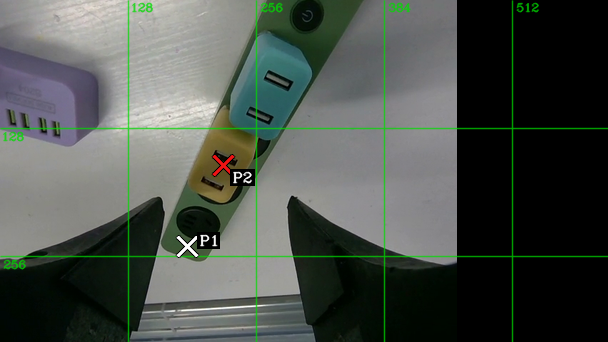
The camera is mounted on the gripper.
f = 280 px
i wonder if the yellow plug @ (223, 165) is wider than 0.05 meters Nope
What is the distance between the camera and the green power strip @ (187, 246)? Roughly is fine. 0.25 meters
